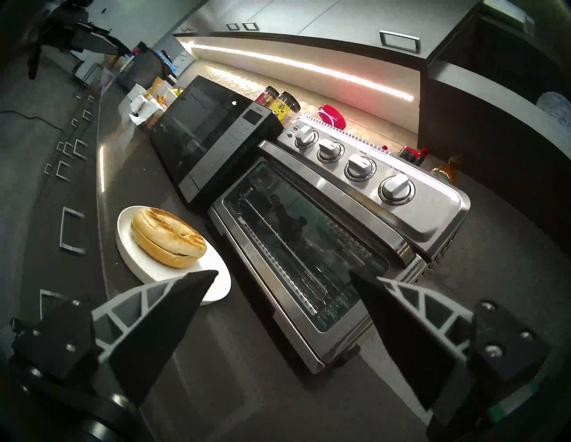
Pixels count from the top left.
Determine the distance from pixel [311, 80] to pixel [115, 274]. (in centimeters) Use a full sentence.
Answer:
Going straight from pixel [311, 80] to pixel [115, 274] covers 102.2cm.
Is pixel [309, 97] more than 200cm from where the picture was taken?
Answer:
no
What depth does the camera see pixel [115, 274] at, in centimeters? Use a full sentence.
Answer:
Pixel [115, 274] lies at roughly 20.1cm from the camera.
